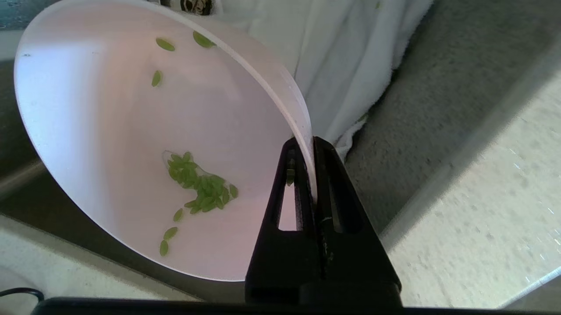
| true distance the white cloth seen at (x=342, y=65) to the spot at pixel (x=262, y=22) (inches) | 4.2 |
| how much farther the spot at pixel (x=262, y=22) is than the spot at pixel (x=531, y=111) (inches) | 7.6 |
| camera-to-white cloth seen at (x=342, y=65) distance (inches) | 13.0 |
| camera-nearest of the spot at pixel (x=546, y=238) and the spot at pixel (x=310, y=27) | spot at pixel (x=546, y=238) |
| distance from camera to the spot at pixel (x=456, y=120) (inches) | 7.2 |
